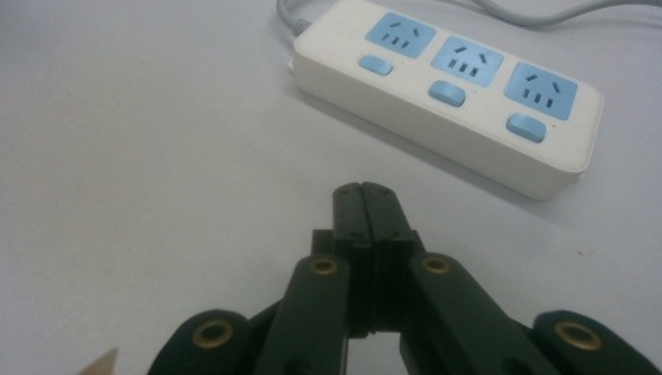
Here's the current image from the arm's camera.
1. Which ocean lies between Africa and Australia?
The Indian Ocean lies between Africa and Australia.
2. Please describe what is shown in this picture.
A dark robotic gripper with closed jaws is positioned above a pale surface on which a white and blue power strip rests.
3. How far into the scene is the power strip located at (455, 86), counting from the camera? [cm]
17.6 centimetres
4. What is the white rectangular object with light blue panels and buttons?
It is a power strip with three socket panels.
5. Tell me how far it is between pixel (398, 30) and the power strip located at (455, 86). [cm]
5.6 centimetres
